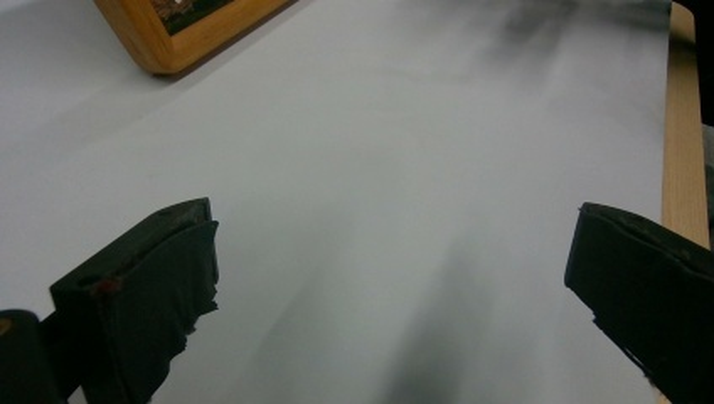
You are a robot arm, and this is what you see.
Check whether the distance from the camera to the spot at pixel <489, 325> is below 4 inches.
no

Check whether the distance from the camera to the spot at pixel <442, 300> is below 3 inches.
no

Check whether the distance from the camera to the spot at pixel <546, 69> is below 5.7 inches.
no

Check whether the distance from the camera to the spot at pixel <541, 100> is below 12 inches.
yes

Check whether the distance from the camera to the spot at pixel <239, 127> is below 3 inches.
no

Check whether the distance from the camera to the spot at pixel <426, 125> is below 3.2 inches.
no

